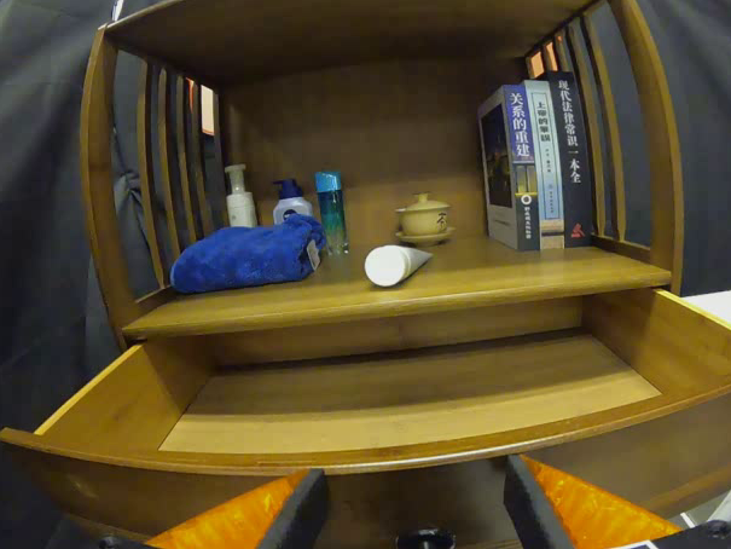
The countertop at [471, 285] sits 34.0 centimetres from the camera.
Between the blue towel at [247, 254] and the white tube at [394, 264], the object deeper in the scene is the blue towel.
Given point [692, 462] and point [280, 370], the farther one from the lens is point [280, 370].
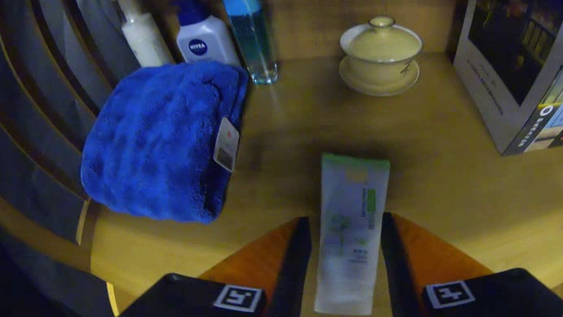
The white pump bottle at [141, 33] sits 26.7 centimetres from the camera.
Between the saucer at [378, 89] and the wooden countertop at [453, 171], the object deeper in the scene is the saucer.
Given the blue-capped white bottle at [205, 35] and point [361, 51], the farther one from the lens is the blue-capped white bottle at [205, 35].
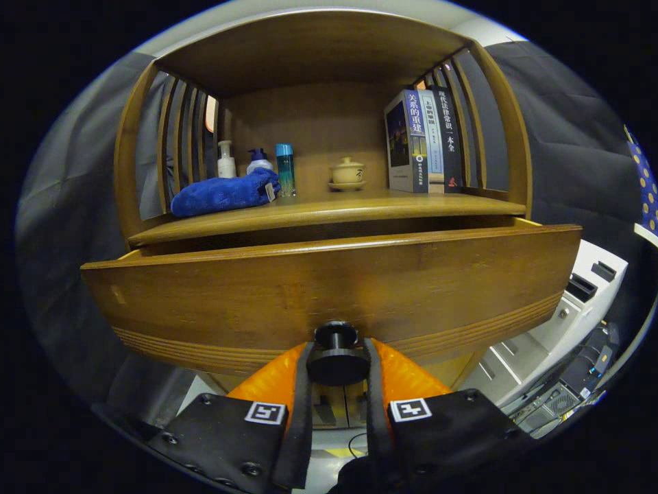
The rolled blue towel at [223, 192] sits 31.7 centimetres from the camera.
Between the blue-capped bottle at [260, 161] and the round black knob at [337, 357], the object deeper in the scene is the blue-capped bottle.
Given point [197, 123] and the white pump bottle at [226, 159], the farther one from the lens is the white pump bottle at [226, 159].
